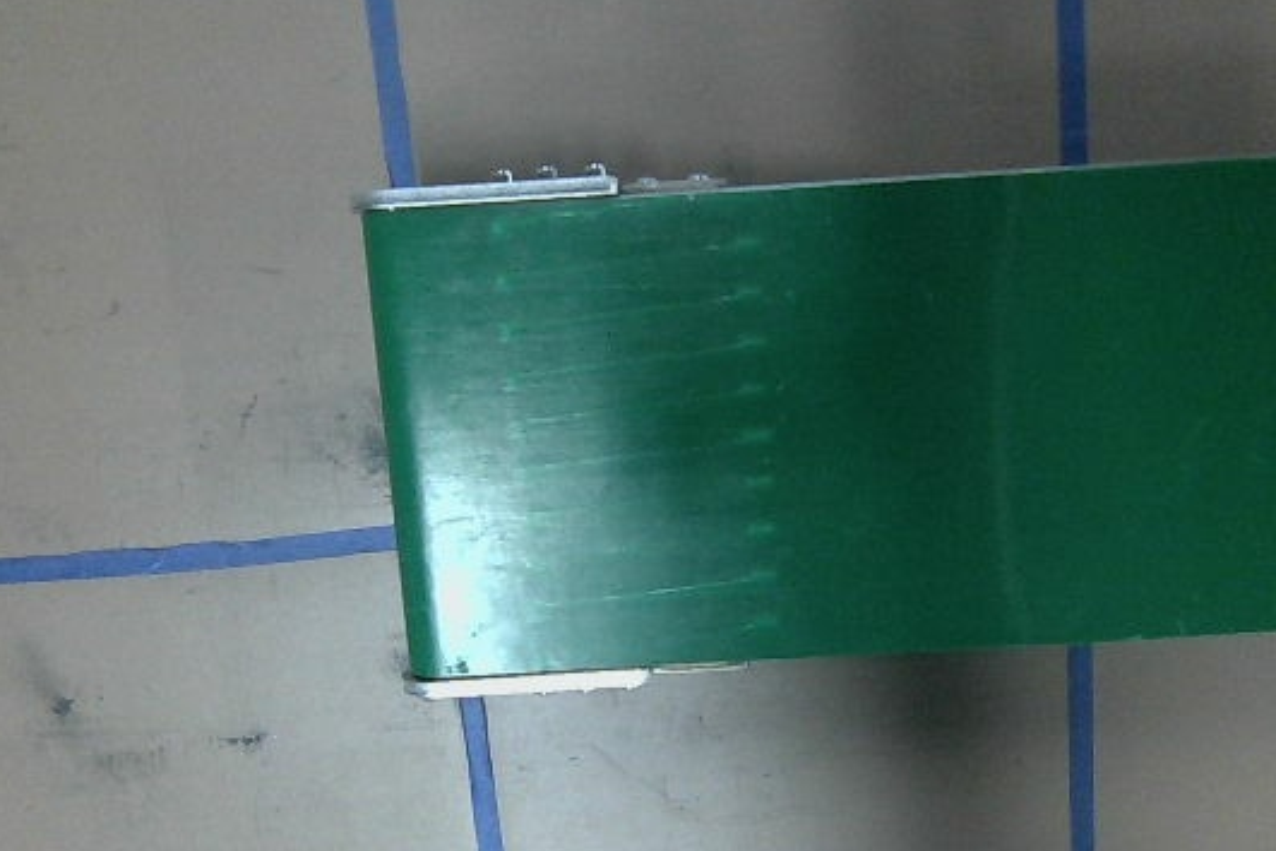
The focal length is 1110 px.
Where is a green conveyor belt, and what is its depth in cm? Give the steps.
Pixel: (1092, 405)
Edge pixels: (886, 180), (913, 651)
Span in the image = sqrt((913 - 886)**2 + (651 - 180)**2) = 472 px
Physical span ~ 14.8 cm
Depth = focal length * physical span / span in the image = 1110 * 14.8 / 472 = 34.8 cm
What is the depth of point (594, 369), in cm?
35.0
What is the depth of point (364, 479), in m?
0.426
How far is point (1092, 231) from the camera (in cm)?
34.4
